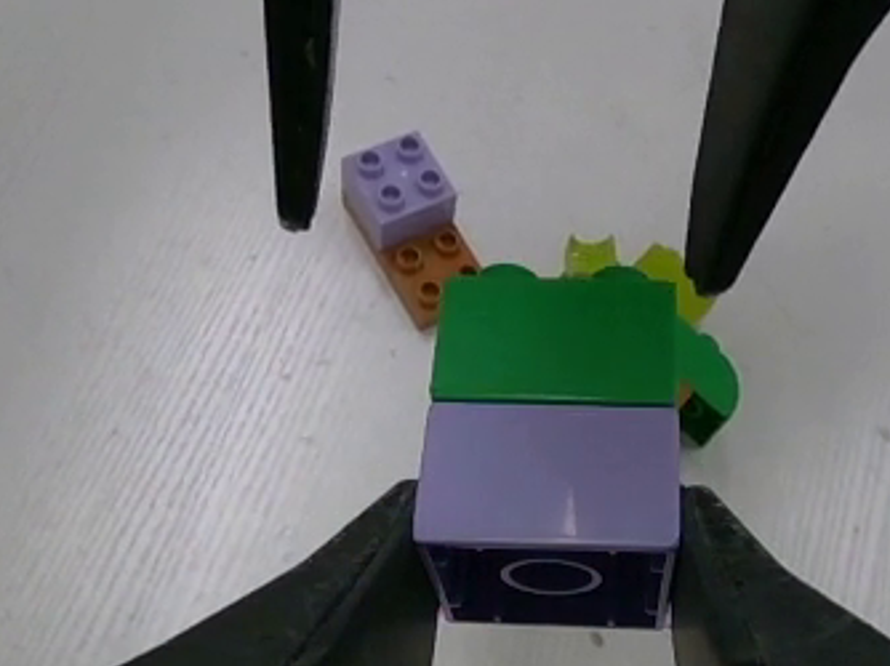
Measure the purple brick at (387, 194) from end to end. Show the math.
True size ≈ 3.6 cm
Edges: (352, 212), (440, 168)
Apparent size = √((440 − 352)² + (212 − 168)²) = 98 px
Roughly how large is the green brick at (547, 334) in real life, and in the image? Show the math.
True size ≈ 3.0 cm
Edges: (439, 332), (673, 337)
Apparent size = √((673 − 439)² + (337 − 332)²) = 234 px
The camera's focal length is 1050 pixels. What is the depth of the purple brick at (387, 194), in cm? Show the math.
Distance from the camera = focal length × true size ÷ apparent size = 1050 × 3.6 ÷ 98 = 38.6 cm
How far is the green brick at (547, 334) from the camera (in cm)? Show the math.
Distance from the camera = focal length × true size ÷ apparent size = 1050 × 3.0 ÷ 234 = 13.5 cm
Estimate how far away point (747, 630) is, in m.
0.090
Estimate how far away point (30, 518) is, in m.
0.337
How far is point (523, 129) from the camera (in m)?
0.436
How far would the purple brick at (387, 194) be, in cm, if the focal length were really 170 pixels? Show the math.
Distance from the camera = focal length × true size ÷ apparent size = 170 × 3.6 ÷ 98 = 6.2 cm
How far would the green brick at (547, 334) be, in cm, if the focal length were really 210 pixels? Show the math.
Distance from the camera = focal length × true size ÷ apparent size = 210 × 3.0 ÷ 234 = 2.7 cm
